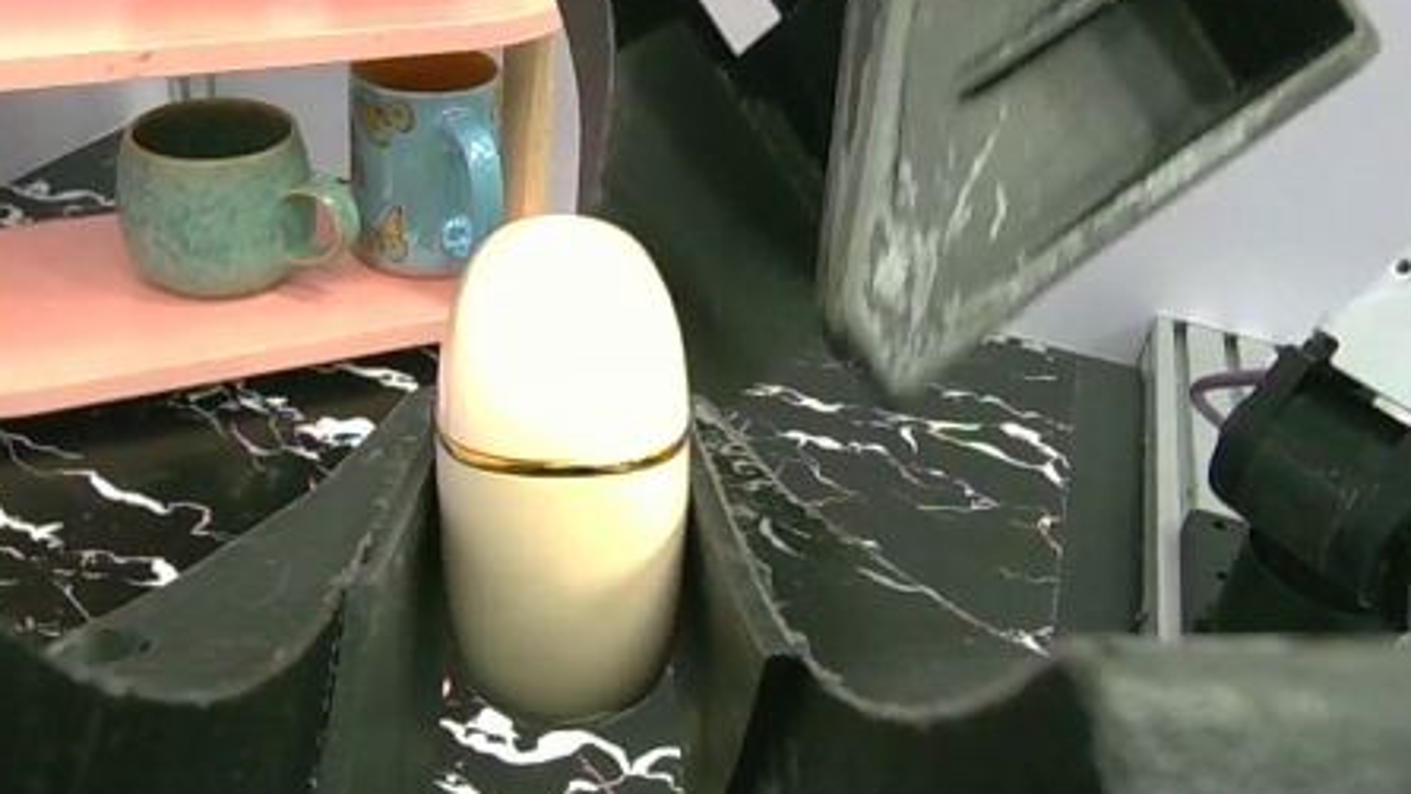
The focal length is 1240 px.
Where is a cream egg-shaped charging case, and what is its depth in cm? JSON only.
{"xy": [564, 368], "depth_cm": 11.2}
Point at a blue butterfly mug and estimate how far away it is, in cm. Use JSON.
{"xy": [425, 112], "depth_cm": 65.3}
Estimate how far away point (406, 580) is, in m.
0.101
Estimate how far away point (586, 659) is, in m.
0.107
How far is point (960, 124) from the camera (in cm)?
13.7
